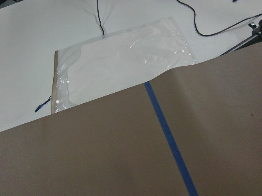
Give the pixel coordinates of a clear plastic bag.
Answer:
[123, 61]

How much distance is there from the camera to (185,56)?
0.489 m

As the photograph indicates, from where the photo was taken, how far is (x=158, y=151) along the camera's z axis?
10.68 inches

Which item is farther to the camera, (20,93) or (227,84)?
(20,93)

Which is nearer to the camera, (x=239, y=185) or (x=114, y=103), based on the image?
(x=239, y=185)

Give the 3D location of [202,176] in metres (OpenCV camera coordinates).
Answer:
(0.091, 0.100, 0.243)

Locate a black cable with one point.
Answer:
(98, 17)

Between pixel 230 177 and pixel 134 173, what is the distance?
122mm

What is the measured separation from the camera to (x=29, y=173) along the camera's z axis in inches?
11.56

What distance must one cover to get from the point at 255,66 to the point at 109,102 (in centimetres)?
24.9

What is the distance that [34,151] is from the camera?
312 mm

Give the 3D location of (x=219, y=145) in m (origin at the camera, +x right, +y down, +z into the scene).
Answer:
(0.120, 0.063, 0.259)

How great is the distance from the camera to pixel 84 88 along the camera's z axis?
0.492 m

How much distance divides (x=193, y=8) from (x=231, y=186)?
20.54 inches

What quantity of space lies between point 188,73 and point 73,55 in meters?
0.370

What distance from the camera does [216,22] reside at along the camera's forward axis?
0.532 metres

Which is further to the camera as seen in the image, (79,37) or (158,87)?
(79,37)

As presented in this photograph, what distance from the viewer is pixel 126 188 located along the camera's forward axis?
254mm

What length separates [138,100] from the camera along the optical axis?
0.321 metres
